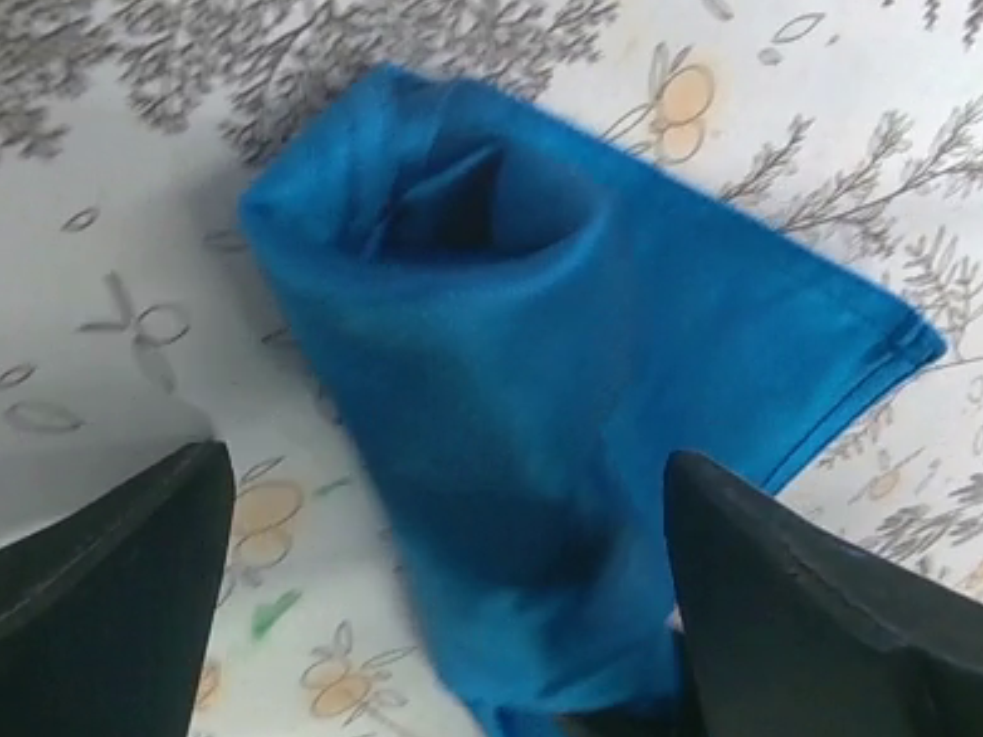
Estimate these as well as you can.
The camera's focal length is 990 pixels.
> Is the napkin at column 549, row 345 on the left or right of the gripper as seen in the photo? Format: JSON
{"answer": "right"}
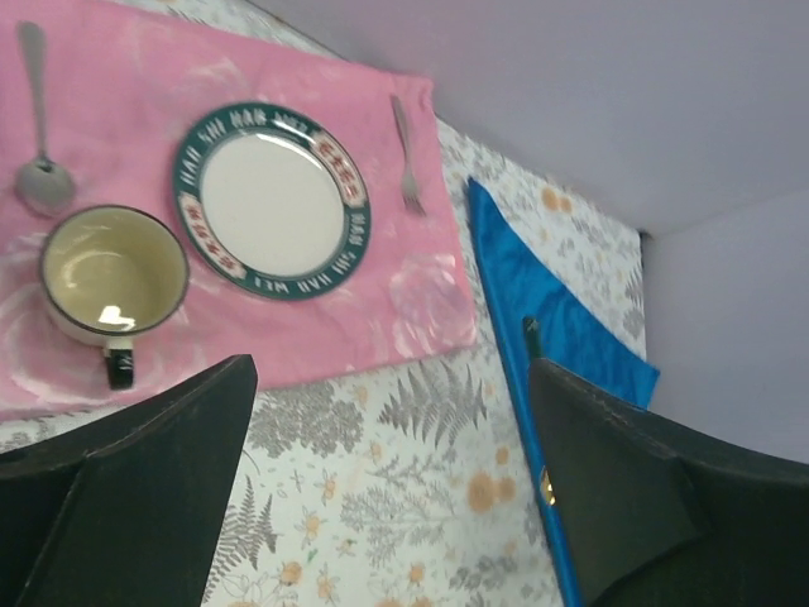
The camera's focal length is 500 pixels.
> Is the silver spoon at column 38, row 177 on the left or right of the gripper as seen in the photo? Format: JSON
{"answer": "left"}
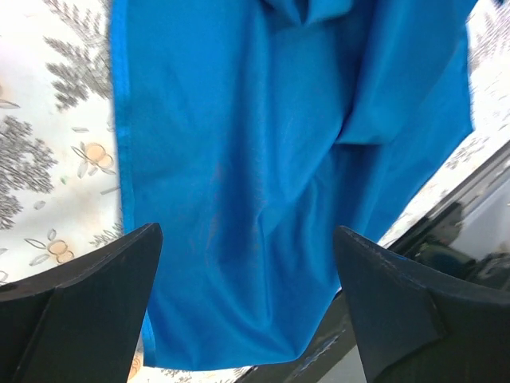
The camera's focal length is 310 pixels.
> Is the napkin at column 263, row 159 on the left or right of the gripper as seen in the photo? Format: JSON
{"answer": "right"}
